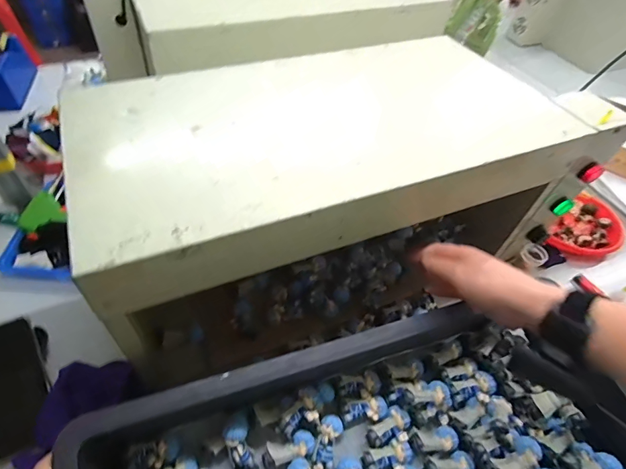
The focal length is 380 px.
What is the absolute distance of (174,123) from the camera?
41.2cm

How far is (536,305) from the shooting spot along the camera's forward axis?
1.182 ft

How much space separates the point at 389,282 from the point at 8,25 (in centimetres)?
243.1

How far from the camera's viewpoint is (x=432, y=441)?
0.471 meters

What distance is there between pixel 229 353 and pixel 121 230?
0.277 metres

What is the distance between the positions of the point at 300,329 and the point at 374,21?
56.4 cm

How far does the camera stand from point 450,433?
0.471 metres

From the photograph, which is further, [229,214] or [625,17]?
[625,17]

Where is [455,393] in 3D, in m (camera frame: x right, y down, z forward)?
(0.179, 0.204, 0.500)

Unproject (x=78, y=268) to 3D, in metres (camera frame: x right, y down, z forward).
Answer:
(-0.181, 0.026, 0.280)

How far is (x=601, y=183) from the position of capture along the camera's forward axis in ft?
2.793

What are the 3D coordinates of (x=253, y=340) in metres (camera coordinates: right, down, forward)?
(-0.086, 0.151, 0.536)

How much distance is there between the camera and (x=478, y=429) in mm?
477

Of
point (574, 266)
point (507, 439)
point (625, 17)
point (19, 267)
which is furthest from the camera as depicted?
point (625, 17)

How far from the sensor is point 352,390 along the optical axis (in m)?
0.478

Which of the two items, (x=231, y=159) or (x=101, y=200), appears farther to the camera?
(x=231, y=159)

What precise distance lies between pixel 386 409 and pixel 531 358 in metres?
0.184

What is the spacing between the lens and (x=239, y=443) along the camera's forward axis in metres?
0.408

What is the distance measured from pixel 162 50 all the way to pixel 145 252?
422 millimetres

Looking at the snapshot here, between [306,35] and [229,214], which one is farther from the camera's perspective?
[306,35]

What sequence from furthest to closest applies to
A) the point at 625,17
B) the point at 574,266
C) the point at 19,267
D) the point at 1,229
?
the point at 625,17 → the point at 574,266 → the point at 1,229 → the point at 19,267

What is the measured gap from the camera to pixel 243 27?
2.020ft

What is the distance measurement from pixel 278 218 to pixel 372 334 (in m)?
0.186
